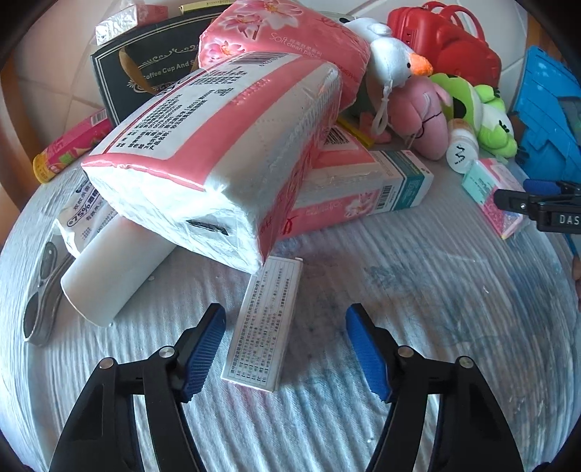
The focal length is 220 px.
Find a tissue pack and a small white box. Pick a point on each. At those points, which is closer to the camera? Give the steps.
Tissue pack: at (218, 160), depth ~ 4.9 cm
Small white box: at (262, 327), depth ~ 10.4 cm
Depths: 4.9 < 10.4
Closer: tissue pack
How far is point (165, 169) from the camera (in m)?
0.047
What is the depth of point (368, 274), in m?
0.137
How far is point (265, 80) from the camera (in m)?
0.069
